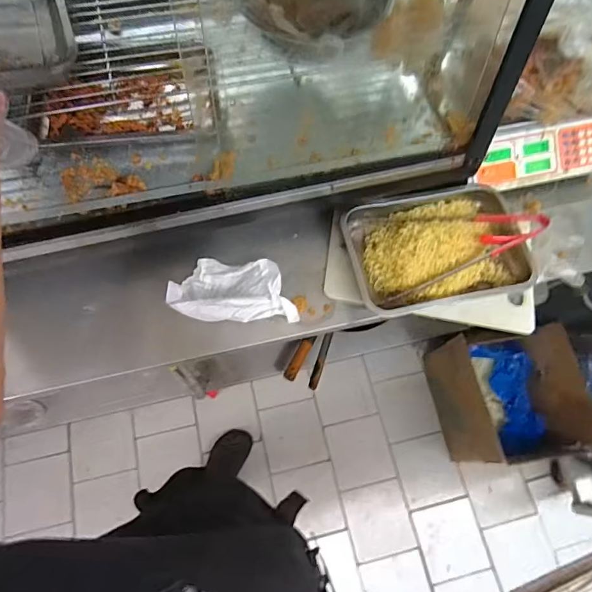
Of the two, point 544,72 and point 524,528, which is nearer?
point 544,72

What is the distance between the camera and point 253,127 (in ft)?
2.41

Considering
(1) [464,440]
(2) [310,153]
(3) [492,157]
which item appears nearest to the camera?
(2) [310,153]

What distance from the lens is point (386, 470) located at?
1543mm

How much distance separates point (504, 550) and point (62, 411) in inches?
57.91

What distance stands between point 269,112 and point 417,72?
290 mm

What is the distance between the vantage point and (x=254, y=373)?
1526 millimetres

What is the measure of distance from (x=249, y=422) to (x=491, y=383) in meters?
0.85

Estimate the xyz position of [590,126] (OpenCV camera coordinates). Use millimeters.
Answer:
(577, -334, 883)

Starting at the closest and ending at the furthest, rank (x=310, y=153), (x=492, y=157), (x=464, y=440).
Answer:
(x=310, y=153)
(x=492, y=157)
(x=464, y=440)

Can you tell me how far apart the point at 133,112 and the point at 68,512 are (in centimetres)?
129.7

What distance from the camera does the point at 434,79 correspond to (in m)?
0.81

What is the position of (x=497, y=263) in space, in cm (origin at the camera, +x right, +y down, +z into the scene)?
(36.2, -6.0, 81.6)

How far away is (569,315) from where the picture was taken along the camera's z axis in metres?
1.47

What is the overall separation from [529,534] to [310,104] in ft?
5.00

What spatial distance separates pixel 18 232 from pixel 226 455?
1.09 metres

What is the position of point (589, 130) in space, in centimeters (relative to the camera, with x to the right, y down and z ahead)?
(58.0, -32.8, 89.0)

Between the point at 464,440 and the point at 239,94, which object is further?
the point at 464,440

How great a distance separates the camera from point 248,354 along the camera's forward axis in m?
1.50

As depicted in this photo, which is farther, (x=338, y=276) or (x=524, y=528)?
(x=524, y=528)

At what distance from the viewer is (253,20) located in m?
0.62

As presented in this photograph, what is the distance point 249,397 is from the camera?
5.066 ft

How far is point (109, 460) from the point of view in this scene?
1465 mm
